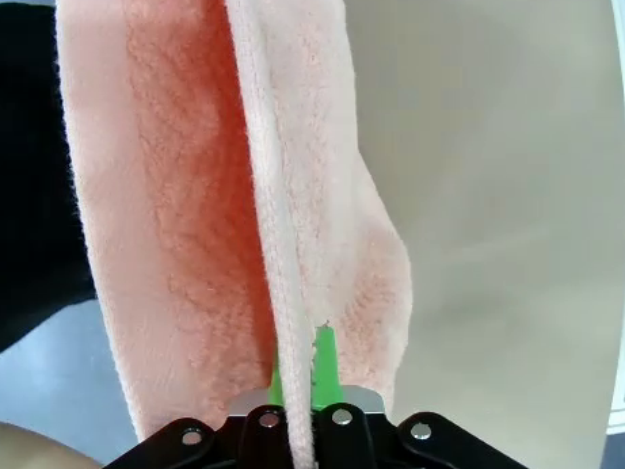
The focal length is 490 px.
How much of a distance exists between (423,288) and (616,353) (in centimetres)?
24.7

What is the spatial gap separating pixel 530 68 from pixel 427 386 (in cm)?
36.4

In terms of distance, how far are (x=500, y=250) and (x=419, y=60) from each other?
21.0 cm

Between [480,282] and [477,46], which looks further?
[480,282]

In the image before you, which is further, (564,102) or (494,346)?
(494,346)

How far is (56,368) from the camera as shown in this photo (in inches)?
71.72

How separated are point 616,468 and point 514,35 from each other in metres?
1.763

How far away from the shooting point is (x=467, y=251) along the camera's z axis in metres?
0.494

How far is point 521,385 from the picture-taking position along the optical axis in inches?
20.28

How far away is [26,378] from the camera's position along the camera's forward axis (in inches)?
74.27

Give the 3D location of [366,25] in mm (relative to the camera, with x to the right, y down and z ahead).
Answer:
(55, -209, 460)

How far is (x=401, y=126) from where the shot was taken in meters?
0.478

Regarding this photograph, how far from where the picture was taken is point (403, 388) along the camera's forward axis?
21.45 inches

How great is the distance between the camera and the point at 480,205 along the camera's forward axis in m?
0.480

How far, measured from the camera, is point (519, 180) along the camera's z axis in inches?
18.32

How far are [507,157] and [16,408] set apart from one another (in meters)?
2.373

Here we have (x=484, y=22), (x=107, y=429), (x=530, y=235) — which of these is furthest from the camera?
(x=107, y=429)

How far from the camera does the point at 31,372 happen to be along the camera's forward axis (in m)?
1.866

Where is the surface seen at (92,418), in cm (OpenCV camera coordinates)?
(-92.6, 78.0, 184.2)

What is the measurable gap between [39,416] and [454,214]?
7.175 feet

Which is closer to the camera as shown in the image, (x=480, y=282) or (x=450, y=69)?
(x=450, y=69)

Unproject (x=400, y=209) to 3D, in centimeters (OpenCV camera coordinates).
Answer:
(9.0, -2.6, 49.8)

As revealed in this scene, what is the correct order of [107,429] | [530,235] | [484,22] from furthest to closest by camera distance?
[107,429]
[530,235]
[484,22]
